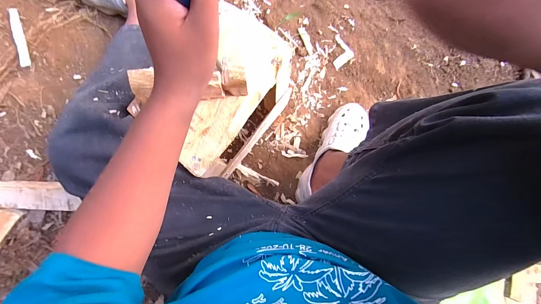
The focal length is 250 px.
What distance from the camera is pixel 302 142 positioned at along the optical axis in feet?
2.110

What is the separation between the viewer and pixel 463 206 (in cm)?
24.7

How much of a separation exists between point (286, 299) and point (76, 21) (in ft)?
2.692

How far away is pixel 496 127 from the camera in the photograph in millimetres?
200

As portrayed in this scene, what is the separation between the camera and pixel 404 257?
294 millimetres

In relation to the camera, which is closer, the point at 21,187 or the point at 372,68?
the point at 21,187

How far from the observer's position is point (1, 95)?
0.596m

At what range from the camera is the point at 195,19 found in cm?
21.4

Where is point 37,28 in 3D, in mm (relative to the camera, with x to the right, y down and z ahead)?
(-586, -311, 636)

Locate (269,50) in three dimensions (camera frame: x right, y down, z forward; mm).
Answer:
(-2, -174, 432)

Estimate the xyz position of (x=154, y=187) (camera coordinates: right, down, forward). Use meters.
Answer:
(-0.118, 0.036, 0.256)

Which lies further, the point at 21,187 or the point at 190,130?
the point at 21,187

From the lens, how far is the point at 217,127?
409 mm

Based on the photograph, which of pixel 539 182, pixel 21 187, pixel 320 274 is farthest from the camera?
pixel 21 187

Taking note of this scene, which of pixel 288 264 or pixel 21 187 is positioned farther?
pixel 21 187

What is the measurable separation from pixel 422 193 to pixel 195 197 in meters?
0.323

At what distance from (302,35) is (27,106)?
0.715 meters

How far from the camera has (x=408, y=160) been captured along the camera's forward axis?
27.5cm

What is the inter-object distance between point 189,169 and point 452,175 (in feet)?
1.115

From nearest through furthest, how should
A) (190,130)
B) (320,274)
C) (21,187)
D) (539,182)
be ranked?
(539,182), (320,274), (190,130), (21,187)

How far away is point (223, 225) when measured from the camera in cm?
42.1

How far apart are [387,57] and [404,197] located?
23.59 inches

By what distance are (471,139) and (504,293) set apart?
0.661m
